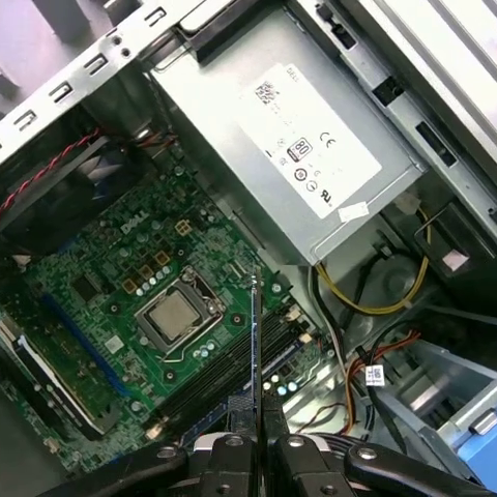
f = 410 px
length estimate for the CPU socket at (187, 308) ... 6.7cm
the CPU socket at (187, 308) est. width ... 4.8cm
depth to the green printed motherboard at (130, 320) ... 35.2cm
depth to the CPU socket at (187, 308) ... 34.8cm
